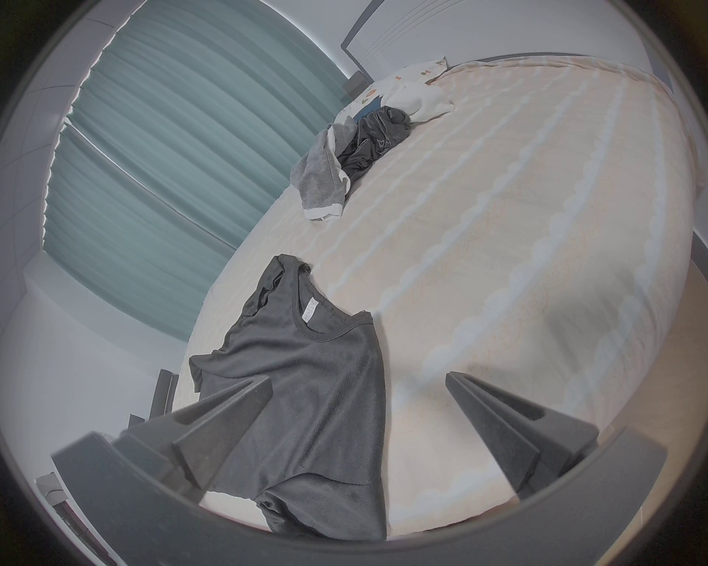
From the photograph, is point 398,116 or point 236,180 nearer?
point 398,116

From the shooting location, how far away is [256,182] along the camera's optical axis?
1337 mm

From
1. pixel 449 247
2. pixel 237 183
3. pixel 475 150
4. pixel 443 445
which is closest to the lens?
pixel 443 445

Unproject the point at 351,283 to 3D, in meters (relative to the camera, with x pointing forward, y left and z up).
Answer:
(0.230, 0.002, 0.000)

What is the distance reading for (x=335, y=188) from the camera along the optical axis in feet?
1.151

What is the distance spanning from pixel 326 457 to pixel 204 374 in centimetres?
50.0

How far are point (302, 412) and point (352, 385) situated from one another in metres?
0.075

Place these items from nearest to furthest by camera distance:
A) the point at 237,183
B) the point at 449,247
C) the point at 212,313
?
the point at 449,247 → the point at 212,313 → the point at 237,183

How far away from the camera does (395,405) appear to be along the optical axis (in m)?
0.126

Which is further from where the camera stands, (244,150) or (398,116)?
(244,150)

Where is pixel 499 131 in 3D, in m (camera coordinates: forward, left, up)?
(0.180, -0.207, 0.213)

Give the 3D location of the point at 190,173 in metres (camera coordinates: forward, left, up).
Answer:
(1.088, 1.285, 0.868)

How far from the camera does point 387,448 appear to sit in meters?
0.111

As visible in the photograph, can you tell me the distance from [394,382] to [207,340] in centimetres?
79.4

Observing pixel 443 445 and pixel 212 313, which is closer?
pixel 443 445

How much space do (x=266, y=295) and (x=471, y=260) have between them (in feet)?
1.182

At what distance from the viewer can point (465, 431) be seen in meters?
0.089

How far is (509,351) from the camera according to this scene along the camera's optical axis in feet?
0.314

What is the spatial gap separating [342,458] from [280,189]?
1715mm

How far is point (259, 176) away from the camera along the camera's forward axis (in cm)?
131.6

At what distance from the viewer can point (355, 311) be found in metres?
0.202

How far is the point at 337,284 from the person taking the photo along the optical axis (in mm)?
245

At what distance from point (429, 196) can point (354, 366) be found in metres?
0.210
